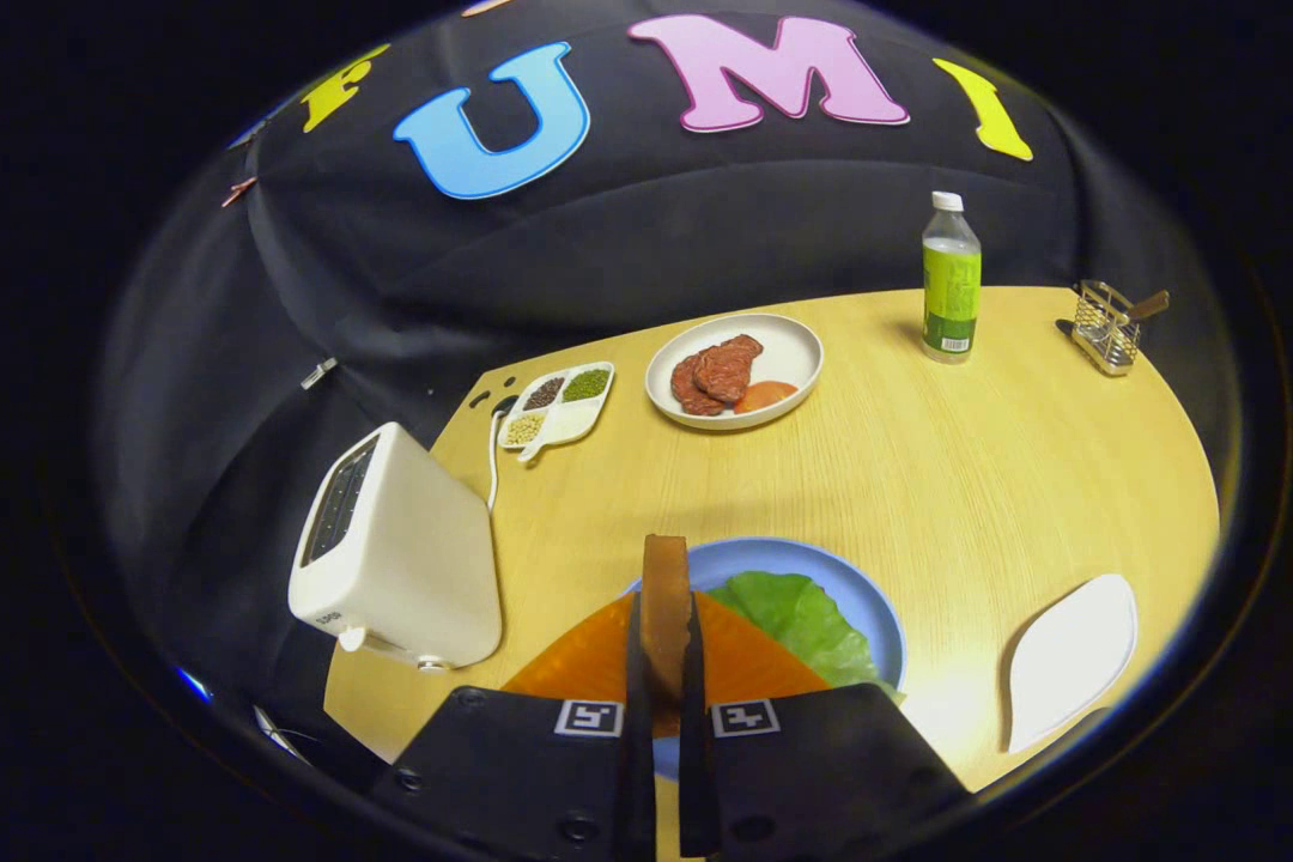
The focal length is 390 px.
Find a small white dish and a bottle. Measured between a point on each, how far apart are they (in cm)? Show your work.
Small white dish: at (790, 357), depth: about 43.3 cm
Bottle: at (951, 243), depth: about 24.8 cm
Offset in the image plane: about 15.8 cm
Depth offset = 43.3 - 24.8 = 18.5 cm
Distance = sqrt(offset in the image plane^2 + depth offset^2) = sqrt(15.8^2 + 18.5^2) = 24.3 cm
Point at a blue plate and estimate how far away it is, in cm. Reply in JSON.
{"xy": [727, 558], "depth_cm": 26.0}
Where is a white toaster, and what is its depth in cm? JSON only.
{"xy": [392, 578], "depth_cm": 19.8}
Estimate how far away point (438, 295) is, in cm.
62.0
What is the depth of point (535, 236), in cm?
52.4
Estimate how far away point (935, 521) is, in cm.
24.4
